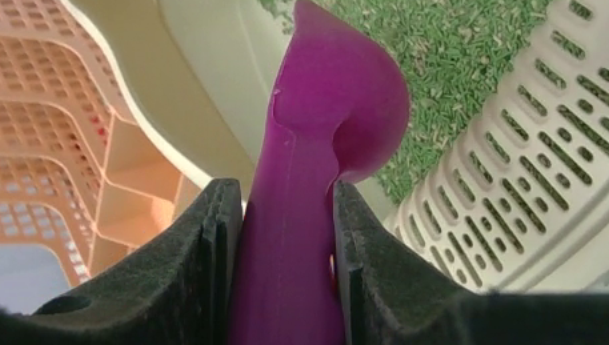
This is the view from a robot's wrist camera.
What's the depth to the spot at (103, 33)?
=> 35.8 centimeters.
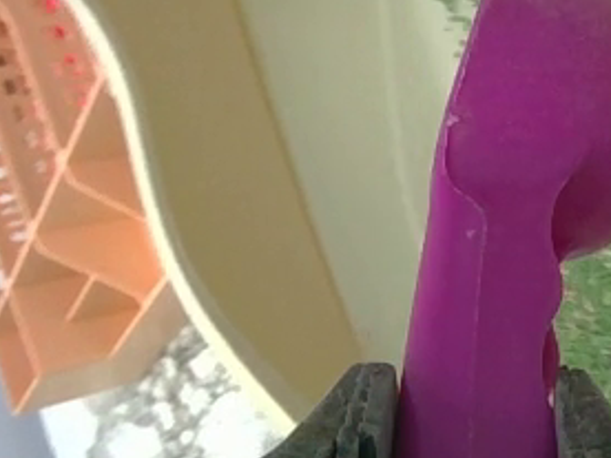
What's the depth to the spot at (311, 377)?
=> 31.6 centimeters.
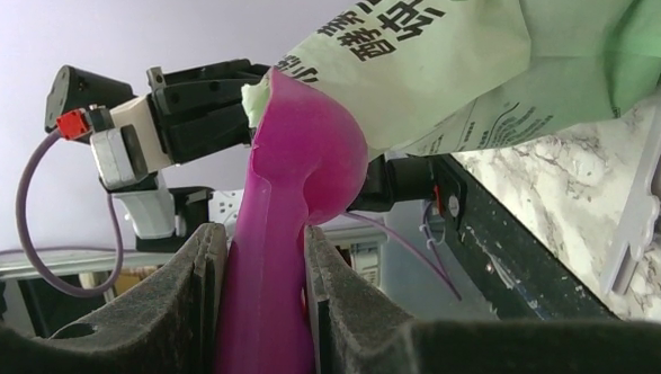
What's the depth to the spot at (450, 89)?
=> 25.8 centimeters.
